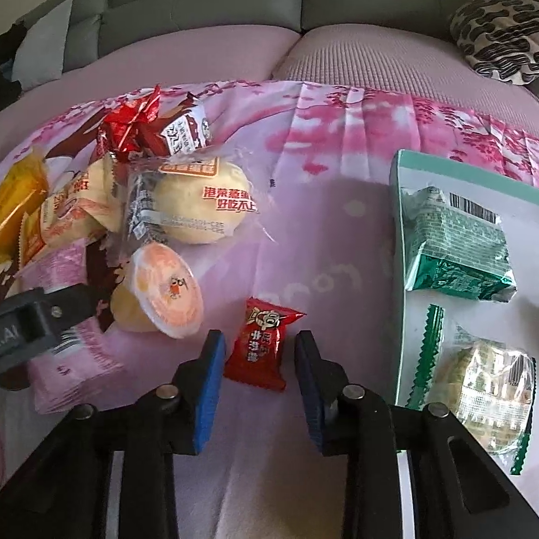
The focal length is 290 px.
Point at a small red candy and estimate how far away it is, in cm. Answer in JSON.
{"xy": [263, 344], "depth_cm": 11.8}
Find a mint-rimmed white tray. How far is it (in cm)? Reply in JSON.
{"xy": [396, 213], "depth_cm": 13.5}
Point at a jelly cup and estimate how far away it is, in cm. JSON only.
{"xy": [159, 293], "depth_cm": 12.1}
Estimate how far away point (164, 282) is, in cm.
12.8
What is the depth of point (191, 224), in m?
0.143
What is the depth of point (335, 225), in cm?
16.3
